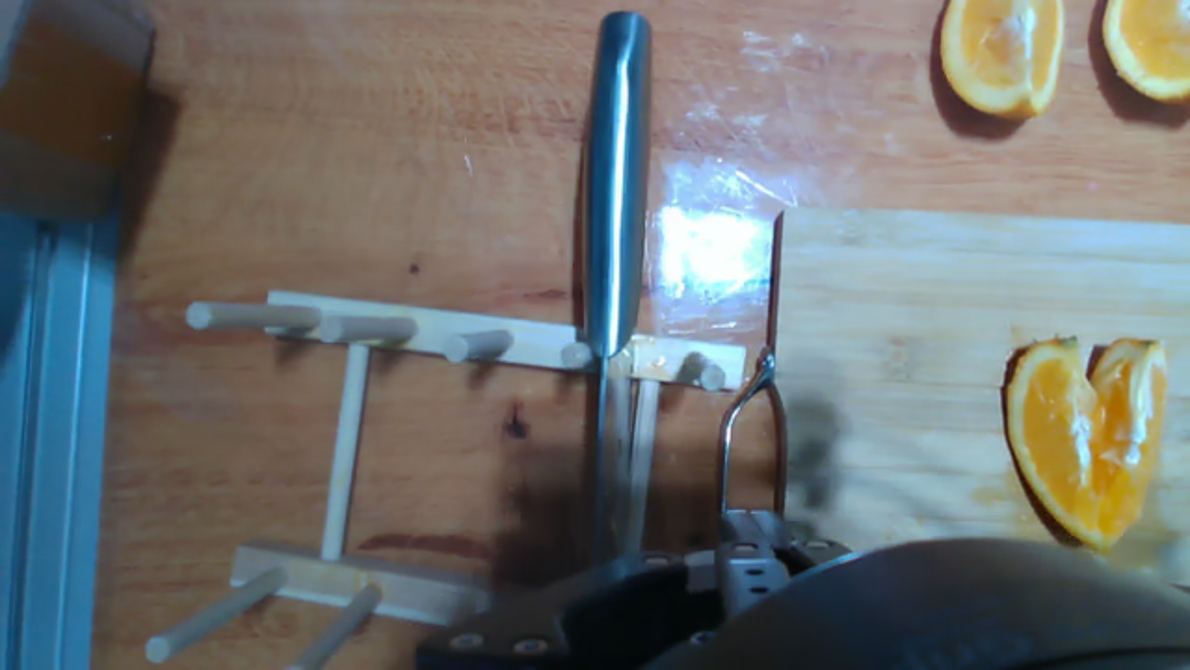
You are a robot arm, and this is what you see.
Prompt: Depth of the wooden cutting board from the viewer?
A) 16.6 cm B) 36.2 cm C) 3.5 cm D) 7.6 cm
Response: B

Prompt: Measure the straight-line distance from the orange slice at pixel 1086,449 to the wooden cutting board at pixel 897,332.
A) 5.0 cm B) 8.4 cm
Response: B

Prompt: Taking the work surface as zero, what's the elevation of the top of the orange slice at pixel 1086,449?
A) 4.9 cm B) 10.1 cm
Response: A

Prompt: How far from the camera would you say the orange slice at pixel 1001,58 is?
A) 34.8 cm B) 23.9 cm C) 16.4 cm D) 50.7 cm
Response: A

